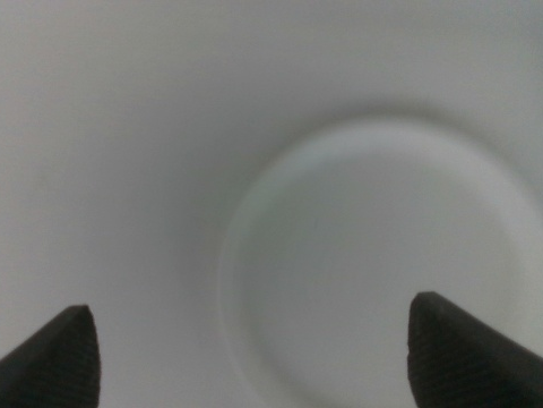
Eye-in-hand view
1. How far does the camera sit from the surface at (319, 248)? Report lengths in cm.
approximately 28.5cm
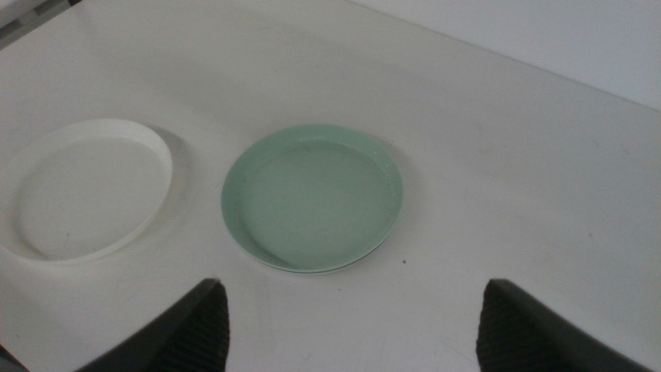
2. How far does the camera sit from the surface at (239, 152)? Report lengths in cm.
approximately 53.9cm
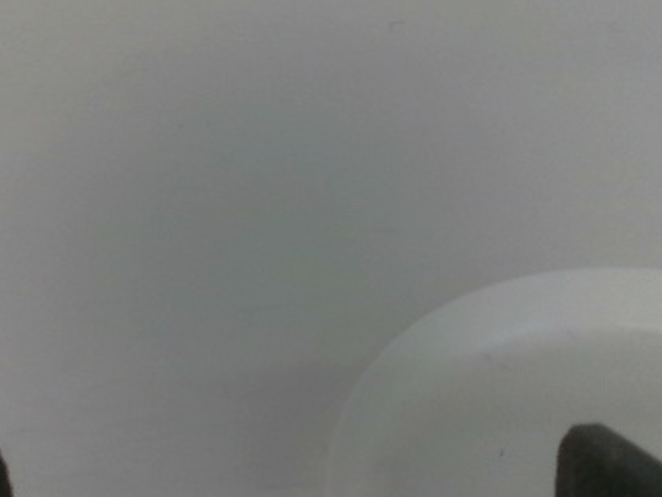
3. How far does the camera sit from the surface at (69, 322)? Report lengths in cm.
approximately 32.1cm
